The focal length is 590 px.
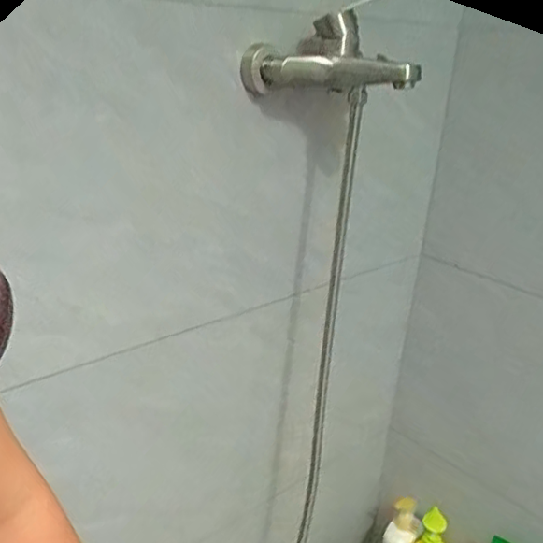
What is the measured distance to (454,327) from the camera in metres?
1.105

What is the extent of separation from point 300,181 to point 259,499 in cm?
54.9

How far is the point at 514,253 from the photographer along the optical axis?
922 mm

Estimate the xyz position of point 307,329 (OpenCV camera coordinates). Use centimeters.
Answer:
(5.6, 8.9, 91.0)

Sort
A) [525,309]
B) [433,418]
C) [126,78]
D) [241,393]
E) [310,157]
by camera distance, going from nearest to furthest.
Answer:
[126,78], [310,157], [241,393], [525,309], [433,418]

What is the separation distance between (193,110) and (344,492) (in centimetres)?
87.2

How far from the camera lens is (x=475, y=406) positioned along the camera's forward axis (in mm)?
1141

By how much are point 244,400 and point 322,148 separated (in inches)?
15.66

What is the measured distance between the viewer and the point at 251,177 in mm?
773

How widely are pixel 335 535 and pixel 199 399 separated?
1.977 ft

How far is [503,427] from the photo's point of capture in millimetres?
1123

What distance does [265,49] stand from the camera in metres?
0.681

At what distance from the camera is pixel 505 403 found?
1.106m

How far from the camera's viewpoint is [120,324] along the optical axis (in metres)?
0.701

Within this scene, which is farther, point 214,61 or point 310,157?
point 310,157

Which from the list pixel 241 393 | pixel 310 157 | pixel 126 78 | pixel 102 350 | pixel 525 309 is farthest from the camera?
pixel 525 309

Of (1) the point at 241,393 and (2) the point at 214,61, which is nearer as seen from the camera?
(2) the point at 214,61

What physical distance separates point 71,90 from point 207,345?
1.211ft

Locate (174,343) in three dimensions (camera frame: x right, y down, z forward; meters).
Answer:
(-0.125, 0.092, 0.761)

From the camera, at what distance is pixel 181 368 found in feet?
2.586

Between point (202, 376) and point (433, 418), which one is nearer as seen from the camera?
point (202, 376)

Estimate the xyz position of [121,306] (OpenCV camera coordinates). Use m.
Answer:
(-0.176, 0.040, 0.692)

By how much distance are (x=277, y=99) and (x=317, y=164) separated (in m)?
0.113
